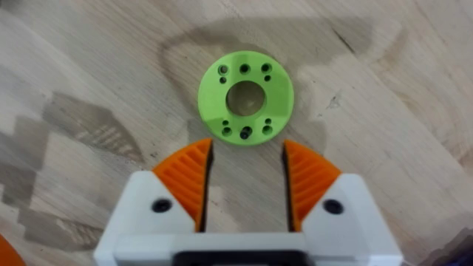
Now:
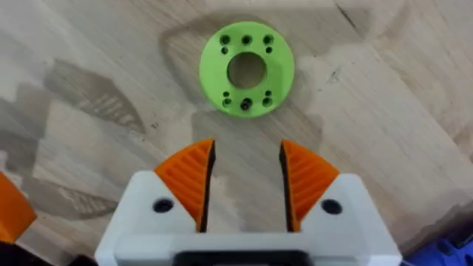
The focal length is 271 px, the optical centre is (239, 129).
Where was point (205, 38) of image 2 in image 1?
[203, 67]
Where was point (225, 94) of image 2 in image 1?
[224, 123]
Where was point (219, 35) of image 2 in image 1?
[217, 64]
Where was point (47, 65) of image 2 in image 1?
[46, 98]
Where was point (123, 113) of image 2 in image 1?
[121, 143]
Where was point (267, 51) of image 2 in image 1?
[266, 79]
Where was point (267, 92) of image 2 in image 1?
[267, 120]
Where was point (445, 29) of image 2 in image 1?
[444, 52]
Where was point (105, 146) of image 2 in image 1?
[103, 176]
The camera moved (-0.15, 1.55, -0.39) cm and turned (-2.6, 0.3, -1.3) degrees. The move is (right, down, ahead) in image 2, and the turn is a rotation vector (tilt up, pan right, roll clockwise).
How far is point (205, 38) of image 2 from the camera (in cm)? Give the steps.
Match in image 1: (203, 67)
Lens distortion: small
With the camera's turn undone = (203, 67) rotated by (2.6, -0.3, 1.3) degrees = (203, 53)
Shift in y = 53 - 38 = 15 px
Pixels from centre = 53 - 129 = -76 px
Depth = (focal length · move down - pixels from centre · move ahead) / shift = (271 · 1.55 - (-76) · (-0.39)) / 15 = (420.05 - 29.64) / 15 = 390.41 / 15 = 26.0 cm
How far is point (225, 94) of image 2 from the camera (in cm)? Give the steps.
Match in image 1: (224, 123)
Lens distortion: small
With the camera's turn undone = (224, 123) rotated by (2.6, -0.3, 1.3) degrees = (223, 110)
Shift in y = 110 - 94 = 16 px
Pixels from centre = 110 - 129 = -19 px
Depth = (focal length · move down - pixels from centre · move ahead) / shift = (271 · 1.55 - (-19) · (-0.39)) / 16 = (420.05 - 7.41) / 16 = 412.64 / 16 = 25.8 cm
